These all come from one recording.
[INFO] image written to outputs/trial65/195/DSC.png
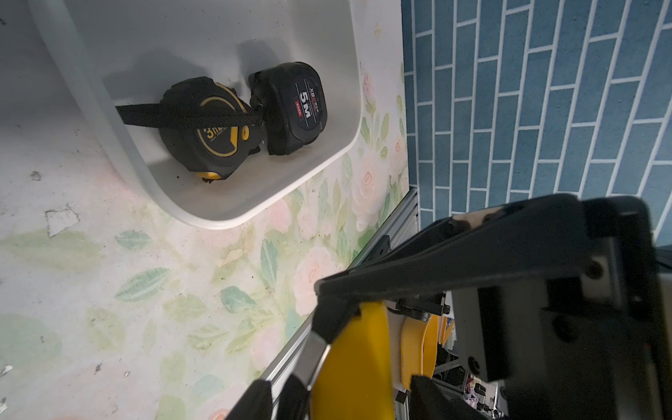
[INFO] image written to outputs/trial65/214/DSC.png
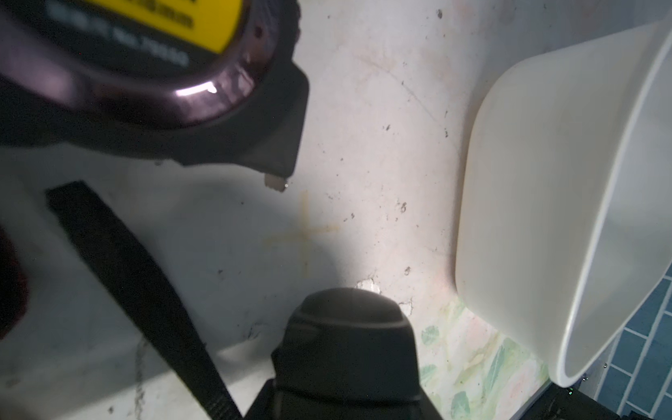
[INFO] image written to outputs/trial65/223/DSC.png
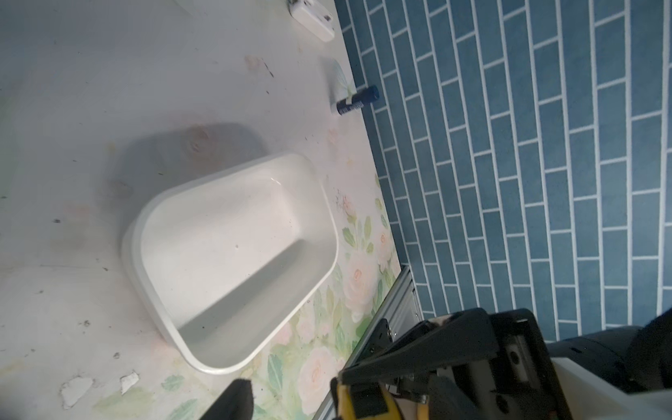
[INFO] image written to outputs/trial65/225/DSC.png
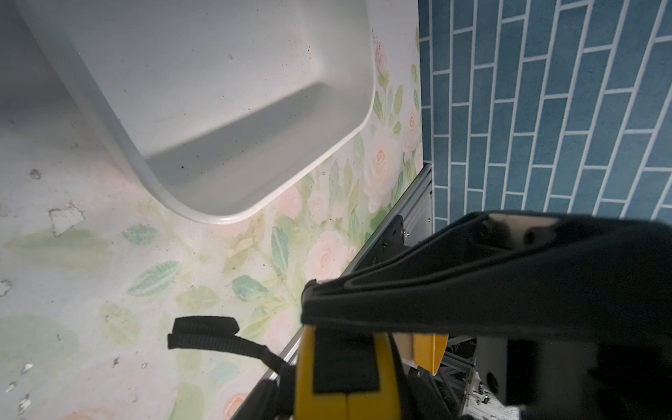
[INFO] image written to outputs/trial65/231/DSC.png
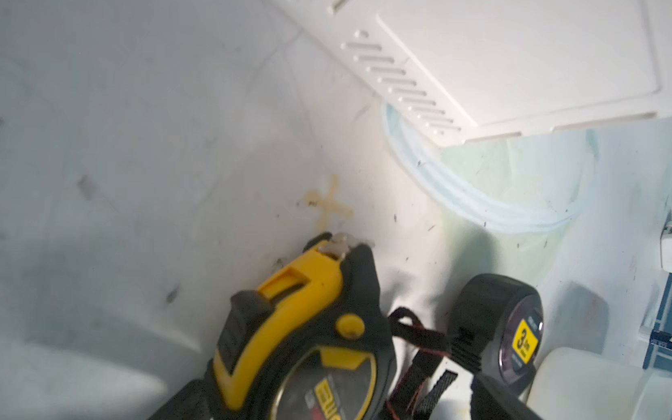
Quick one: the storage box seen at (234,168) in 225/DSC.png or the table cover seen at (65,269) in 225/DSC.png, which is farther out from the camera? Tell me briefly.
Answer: It would be the storage box.
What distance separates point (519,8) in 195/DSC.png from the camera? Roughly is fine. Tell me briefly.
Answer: About 49 cm from the camera.
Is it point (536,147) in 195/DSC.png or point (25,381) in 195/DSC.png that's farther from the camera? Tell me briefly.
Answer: Point (536,147) in 195/DSC.png is further.
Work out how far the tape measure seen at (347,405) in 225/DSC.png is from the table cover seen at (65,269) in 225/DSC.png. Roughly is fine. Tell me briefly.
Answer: Approximately 18 cm.
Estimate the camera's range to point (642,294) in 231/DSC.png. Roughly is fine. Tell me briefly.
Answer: I'd say 44 cm.
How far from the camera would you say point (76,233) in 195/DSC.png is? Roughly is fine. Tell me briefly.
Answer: About 17 cm.
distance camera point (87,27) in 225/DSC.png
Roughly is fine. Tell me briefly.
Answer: 15 cm or so.
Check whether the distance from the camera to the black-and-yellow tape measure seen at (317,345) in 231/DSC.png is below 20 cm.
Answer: Yes
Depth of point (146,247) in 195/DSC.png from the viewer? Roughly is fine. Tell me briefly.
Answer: Somewhere near 20 cm.
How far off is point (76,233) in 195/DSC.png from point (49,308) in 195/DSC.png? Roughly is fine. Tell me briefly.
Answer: roughly 4 cm
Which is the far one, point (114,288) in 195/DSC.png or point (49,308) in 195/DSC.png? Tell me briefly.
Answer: Point (114,288) in 195/DSC.png sits farther back.
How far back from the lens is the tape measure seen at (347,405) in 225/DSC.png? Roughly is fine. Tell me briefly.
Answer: 7 cm or so.
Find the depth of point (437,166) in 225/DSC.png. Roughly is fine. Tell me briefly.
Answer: Depth: 68 cm.
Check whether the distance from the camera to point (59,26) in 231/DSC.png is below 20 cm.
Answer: Yes
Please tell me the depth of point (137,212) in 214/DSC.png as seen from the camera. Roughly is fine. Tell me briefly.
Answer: I'd say 8 cm.
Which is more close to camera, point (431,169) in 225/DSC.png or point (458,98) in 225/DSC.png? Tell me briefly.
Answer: Point (458,98) in 225/DSC.png is nearer.
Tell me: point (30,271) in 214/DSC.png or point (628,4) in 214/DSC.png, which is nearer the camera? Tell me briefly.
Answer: The closer one is point (30,271) in 214/DSC.png.
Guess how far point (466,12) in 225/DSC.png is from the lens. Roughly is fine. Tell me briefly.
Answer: 52 cm, roughly.
